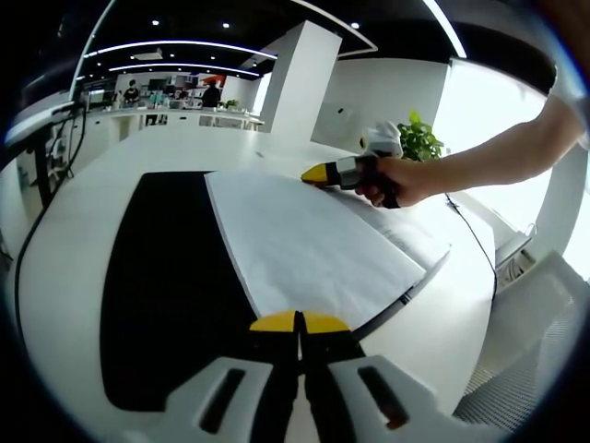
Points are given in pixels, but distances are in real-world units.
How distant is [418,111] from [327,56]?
1.630 metres

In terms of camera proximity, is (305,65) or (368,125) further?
(368,125)

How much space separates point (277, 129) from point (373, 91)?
1.813 m

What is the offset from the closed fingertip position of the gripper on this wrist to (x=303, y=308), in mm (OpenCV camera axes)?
(1, 3, 14)

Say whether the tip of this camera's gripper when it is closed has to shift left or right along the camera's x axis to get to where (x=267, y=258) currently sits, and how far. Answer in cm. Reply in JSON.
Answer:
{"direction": "left", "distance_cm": 2.9}

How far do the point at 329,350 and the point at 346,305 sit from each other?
0.075 metres

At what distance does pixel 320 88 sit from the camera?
8.318 feet

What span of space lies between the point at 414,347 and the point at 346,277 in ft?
0.300

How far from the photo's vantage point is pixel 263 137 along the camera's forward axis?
80.2cm

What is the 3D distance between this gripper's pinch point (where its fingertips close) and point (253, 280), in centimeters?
4.7

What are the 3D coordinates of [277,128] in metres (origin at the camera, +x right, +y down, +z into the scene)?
(-0.309, -1.389, 2.659)

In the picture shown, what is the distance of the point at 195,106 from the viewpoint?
137.32 inches

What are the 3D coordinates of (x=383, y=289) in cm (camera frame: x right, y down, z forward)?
(8.0, 6.3, 16.1)

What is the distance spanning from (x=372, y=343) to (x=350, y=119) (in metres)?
3.607

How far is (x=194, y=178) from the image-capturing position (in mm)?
272

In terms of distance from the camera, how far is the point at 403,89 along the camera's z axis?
214.7 cm

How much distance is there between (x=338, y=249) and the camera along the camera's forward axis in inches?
7.81

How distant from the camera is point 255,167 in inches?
15.35

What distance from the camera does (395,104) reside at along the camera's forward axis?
2322 mm

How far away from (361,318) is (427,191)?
0.238m

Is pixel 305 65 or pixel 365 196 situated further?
pixel 305 65

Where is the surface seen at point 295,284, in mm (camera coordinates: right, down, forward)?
(-2, 49, 148)

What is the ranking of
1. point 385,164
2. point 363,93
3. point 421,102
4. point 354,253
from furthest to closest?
point 363,93 > point 421,102 > point 385,164 > point 354,253

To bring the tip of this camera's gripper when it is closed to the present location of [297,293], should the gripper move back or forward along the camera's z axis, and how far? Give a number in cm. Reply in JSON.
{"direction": "forward", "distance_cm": 2.5}

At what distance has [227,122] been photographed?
355.3cm

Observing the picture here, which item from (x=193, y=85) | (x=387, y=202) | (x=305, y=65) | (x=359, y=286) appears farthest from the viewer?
(x=193, y=85)

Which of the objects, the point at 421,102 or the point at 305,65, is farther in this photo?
the point at 305,65
